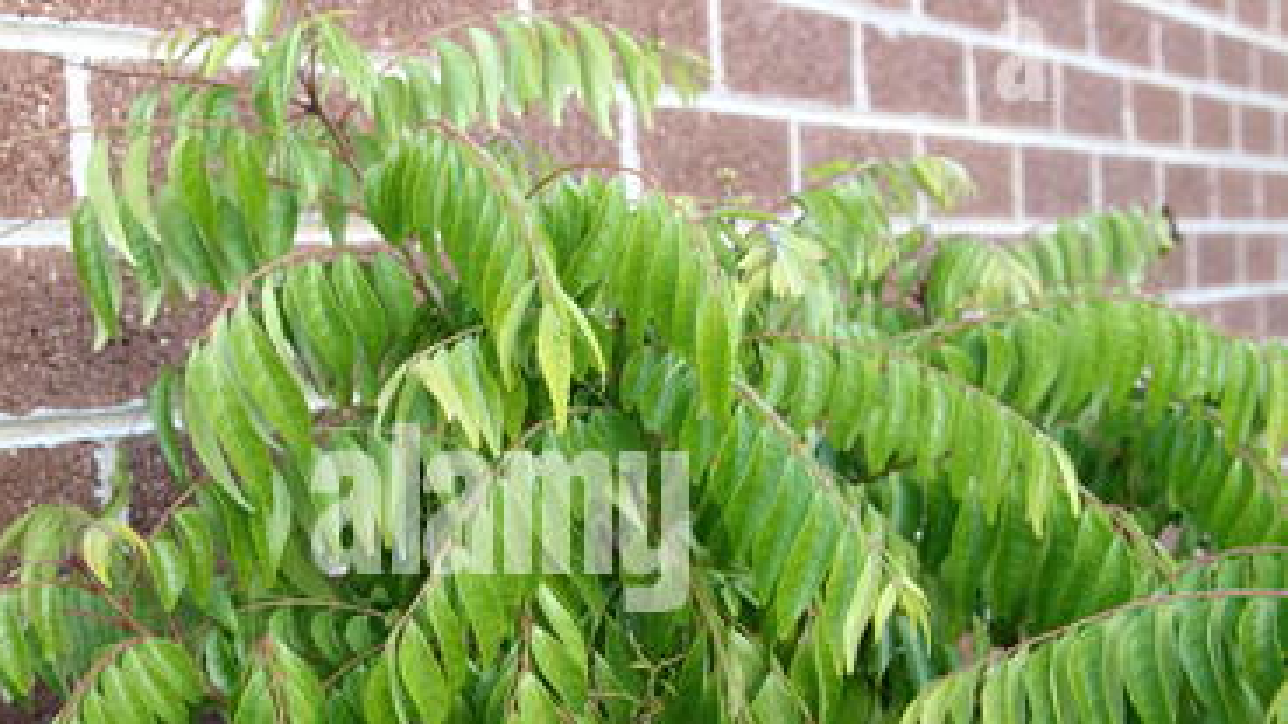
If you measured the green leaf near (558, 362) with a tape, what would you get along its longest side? approx. 1.7 inches
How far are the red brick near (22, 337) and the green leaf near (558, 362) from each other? approx. 12.8 inches
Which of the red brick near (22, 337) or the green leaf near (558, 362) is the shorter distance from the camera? the green leaf
